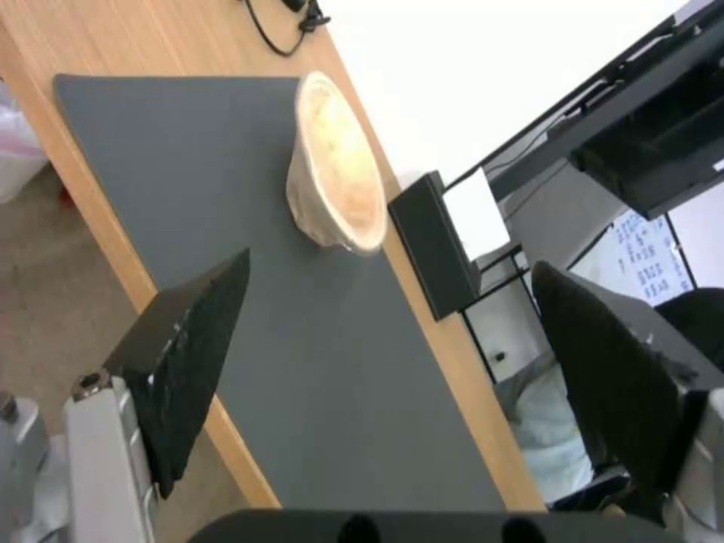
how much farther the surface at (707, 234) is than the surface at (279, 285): 2035 mm
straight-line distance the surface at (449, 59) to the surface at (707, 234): 2664 mm
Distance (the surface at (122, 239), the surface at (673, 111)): 1049 mm
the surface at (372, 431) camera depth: 405 mm
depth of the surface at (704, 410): 71 mm
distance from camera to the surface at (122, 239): 244 mm
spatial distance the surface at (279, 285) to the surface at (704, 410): 323 mm
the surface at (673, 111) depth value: 801 mm
